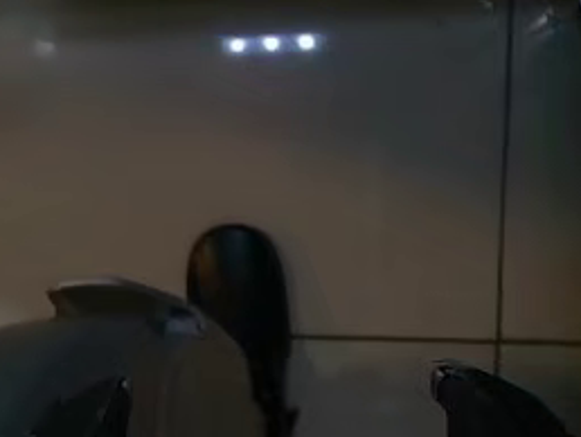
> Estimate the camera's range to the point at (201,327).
Around 13.1 inches.
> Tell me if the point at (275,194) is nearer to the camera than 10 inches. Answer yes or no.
No.
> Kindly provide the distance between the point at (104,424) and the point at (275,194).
Around 20.7 inches.
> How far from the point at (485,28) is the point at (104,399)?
Around 21.4 inches.
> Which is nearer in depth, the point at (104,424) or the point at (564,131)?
The point at (104,424).
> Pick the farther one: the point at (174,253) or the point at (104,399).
The point at (174,253).
